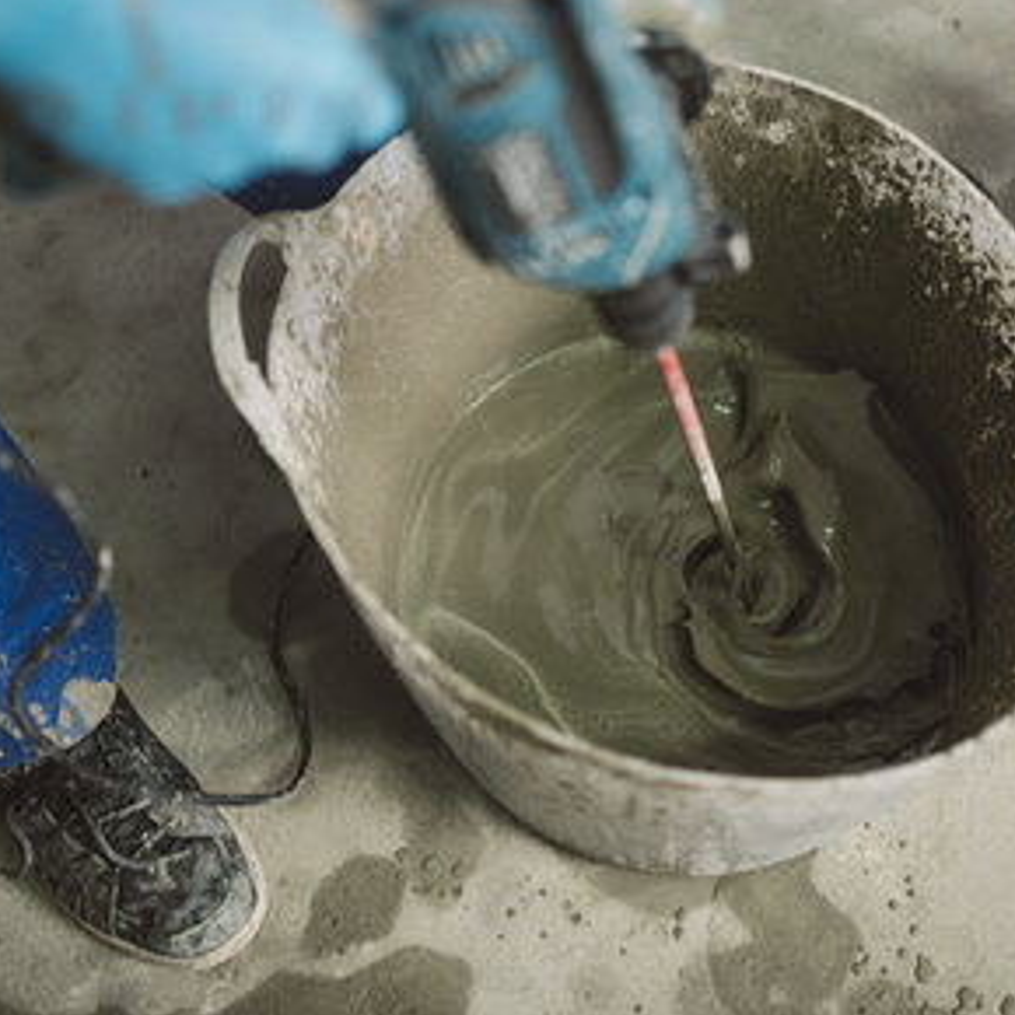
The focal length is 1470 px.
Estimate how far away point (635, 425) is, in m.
0.99
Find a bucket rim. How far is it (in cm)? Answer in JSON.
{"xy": [659, 771], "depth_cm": 63.5}
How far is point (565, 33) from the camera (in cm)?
56.9
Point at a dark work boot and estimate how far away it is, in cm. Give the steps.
Location: (134, 845)
Edge pixels: (36, 764), (246, 943)
Size in pixels = √((246 - 36)² + (943 - 764)²) = 276 px
Physical size ≈ 16.6 cm
Distance = focal length × physical size / size in pixels = 1470 × 16.6 / 276 = 88.4 cm
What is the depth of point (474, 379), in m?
1.00
